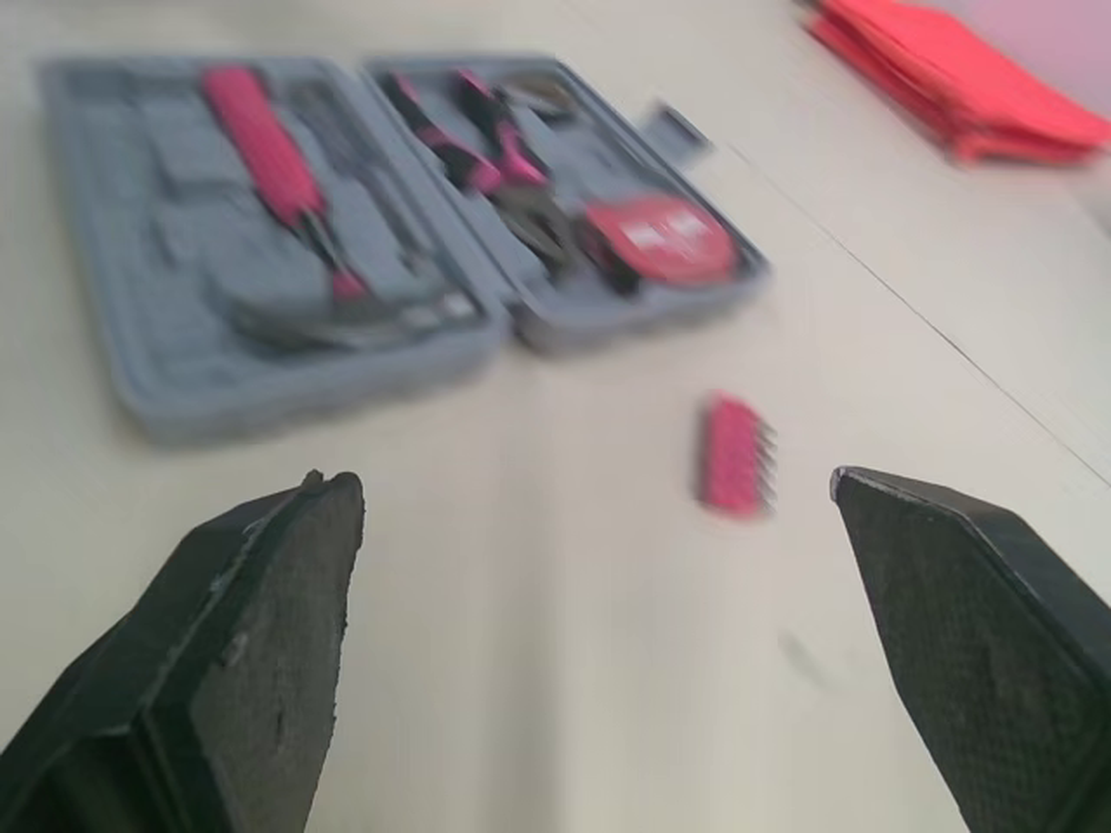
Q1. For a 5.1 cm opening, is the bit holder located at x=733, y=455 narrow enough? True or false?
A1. true

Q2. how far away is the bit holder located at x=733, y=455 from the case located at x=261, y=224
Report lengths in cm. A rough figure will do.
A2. 19 cm

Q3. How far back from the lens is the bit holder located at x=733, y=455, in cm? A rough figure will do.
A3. 23 cm

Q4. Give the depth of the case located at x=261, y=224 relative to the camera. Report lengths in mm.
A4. 252 mm

